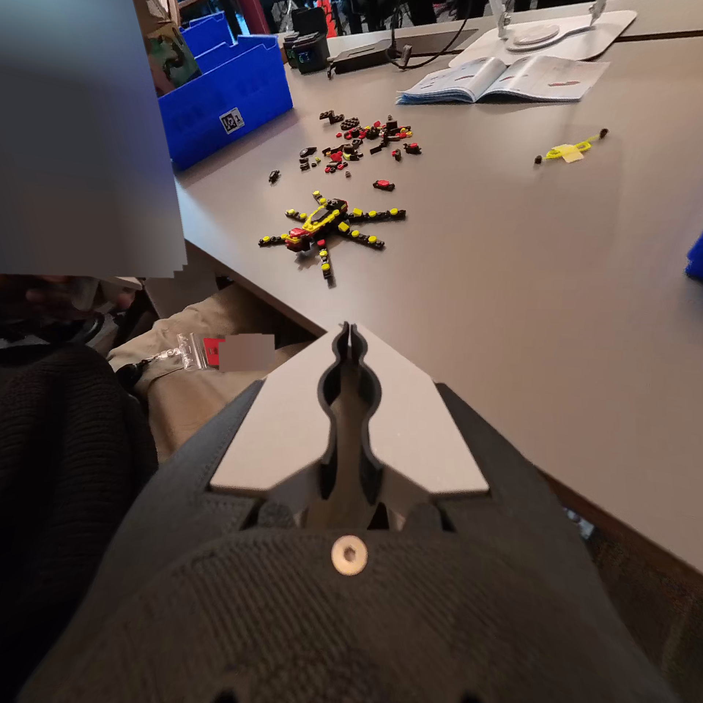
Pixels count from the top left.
**Question:** What's the camera's distance to the spot at pixel (491, 651) in centimetres? Reply in plain English.
**Answer:** Close to 4.0 cm.

**Question:** Estimate the distance between the camera and the spot at pixel (438, 250). Use centimetres. Reply in plain English.
**Answer:** 27.9 cm.

**Question:** What's the z-distance of the spot at pixel (348, 245) from the camera in centimetres? Reply in plain English.
**Answer:** 31.9 cm or so.

**Question:** Estimate how far from the lens the spot at pixel (466, 417) is. Use centimetres. Reply in plain English.
**Answer:** The depth is 8.2 cm.

**Question:** the depth at the spot at pixel (545, 4) in centimetres? Reply in plain English.
**Answer:** Roughly 150.8 cm from the viewpoint.

**Question:** quick q: the spot at pixel (453, 19) farther from cam than the spot at pixel (633, 52)?
**Answer:** yes

